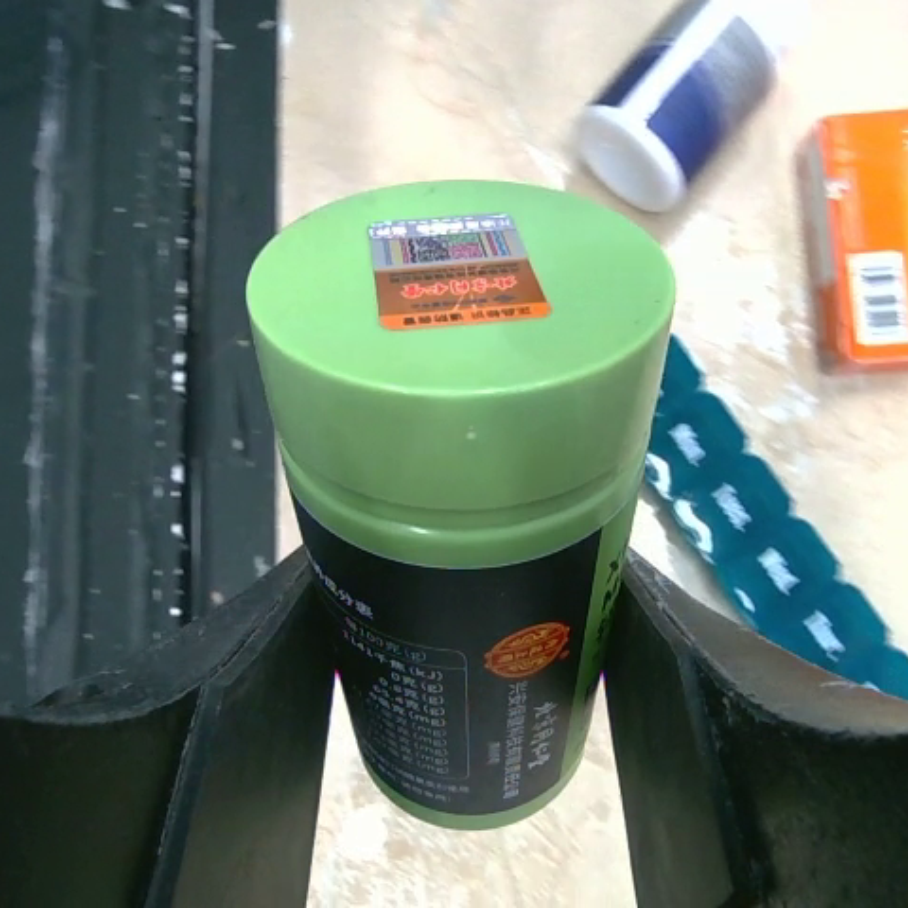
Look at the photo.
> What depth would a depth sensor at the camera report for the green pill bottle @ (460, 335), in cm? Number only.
7.5
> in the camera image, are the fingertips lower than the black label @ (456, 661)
no
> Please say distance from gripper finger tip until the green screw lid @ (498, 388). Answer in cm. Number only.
8.3
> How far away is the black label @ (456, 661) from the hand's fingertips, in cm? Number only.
5.0
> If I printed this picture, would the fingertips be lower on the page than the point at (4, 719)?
no
